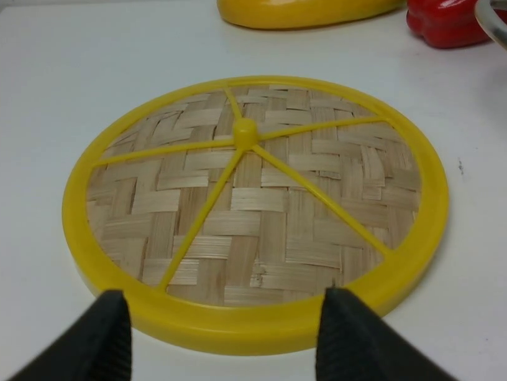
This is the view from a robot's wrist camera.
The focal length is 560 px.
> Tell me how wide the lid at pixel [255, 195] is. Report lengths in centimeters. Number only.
20.2
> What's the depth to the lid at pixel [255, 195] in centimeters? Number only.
29.7
